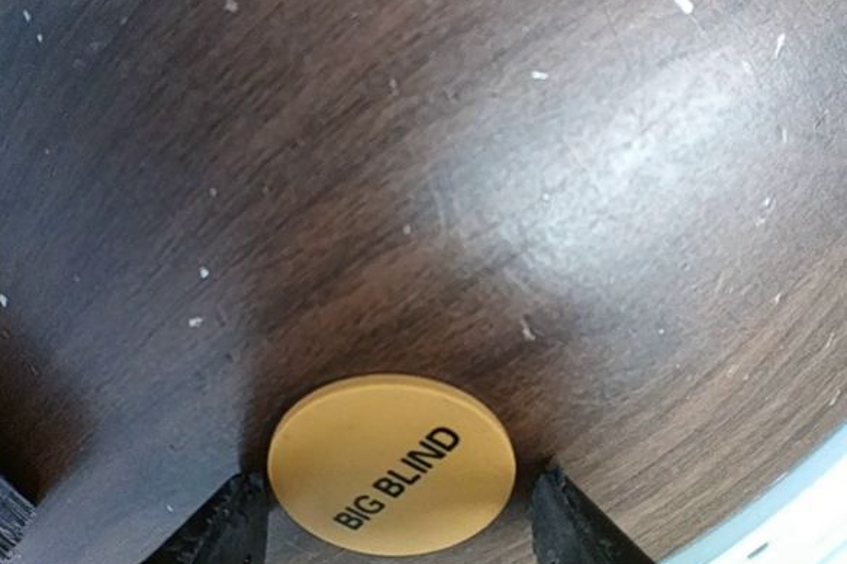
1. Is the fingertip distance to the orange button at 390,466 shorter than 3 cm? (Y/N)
Y
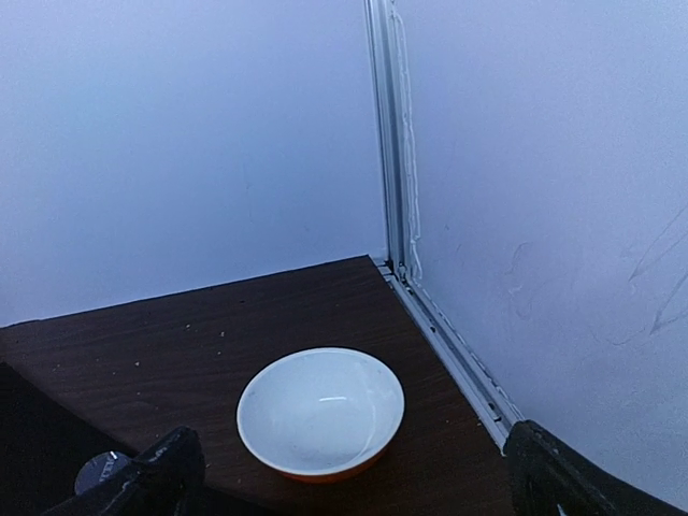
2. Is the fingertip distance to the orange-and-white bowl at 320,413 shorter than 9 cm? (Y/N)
N
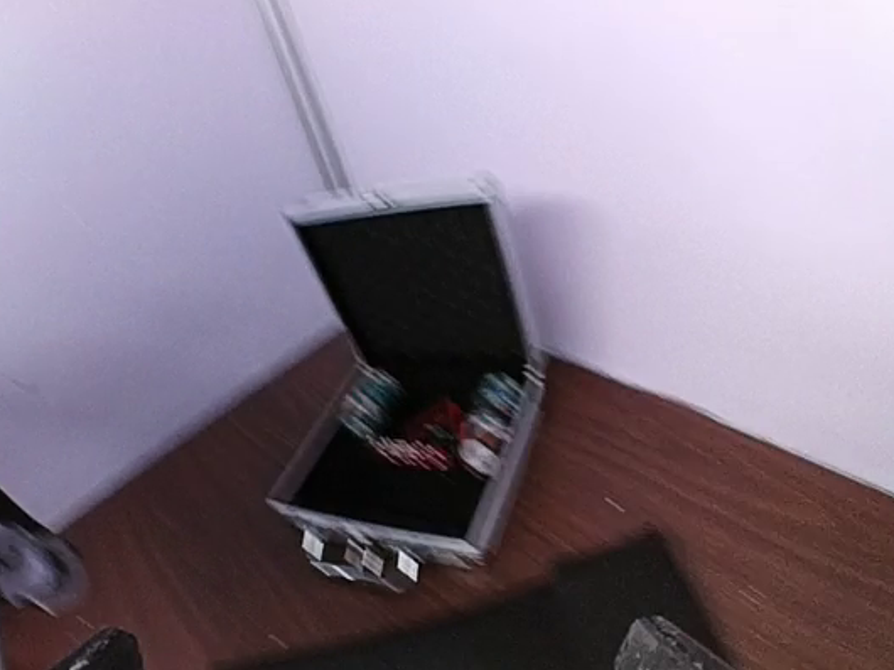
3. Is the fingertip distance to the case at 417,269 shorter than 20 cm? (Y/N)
N
